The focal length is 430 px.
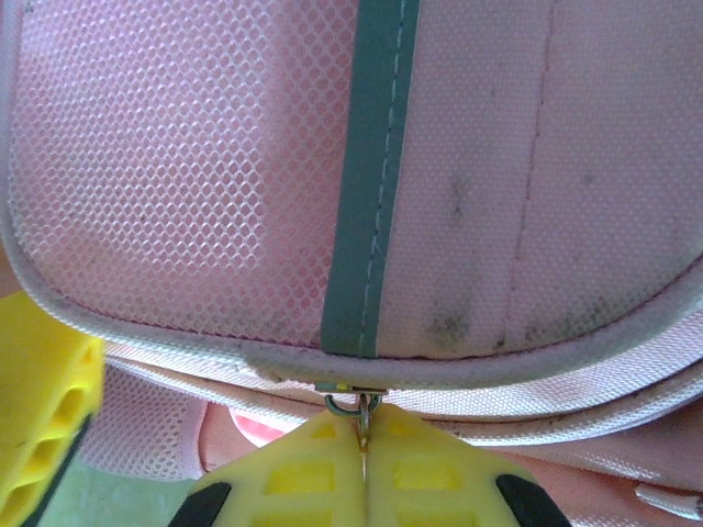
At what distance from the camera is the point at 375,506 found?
0.057 metres

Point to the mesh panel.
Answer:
(188, 165)

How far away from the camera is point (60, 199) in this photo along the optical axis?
90 mm

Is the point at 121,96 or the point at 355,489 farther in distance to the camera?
the point at 121,96

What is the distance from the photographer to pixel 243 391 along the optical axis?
0.128 meters

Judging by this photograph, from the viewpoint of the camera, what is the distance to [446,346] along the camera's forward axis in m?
0.074

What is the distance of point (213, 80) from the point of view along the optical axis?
0.077 metres

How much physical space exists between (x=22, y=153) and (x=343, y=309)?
7.5 cm

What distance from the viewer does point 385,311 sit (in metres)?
0.075

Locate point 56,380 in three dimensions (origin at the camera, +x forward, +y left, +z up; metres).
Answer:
(0.100, 0.070, -0.027)

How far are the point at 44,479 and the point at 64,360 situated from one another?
33mm

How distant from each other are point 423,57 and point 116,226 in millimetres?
69

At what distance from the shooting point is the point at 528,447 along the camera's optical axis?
12.2 cm

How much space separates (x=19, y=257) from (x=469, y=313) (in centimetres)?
9.3

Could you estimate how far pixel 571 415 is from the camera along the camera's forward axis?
0.108 m

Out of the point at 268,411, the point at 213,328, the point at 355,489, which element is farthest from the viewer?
the point at 268,411

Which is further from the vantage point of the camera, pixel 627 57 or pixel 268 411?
pixel 268 411

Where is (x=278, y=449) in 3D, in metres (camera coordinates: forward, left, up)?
(0.074, 0.013, -0.032)
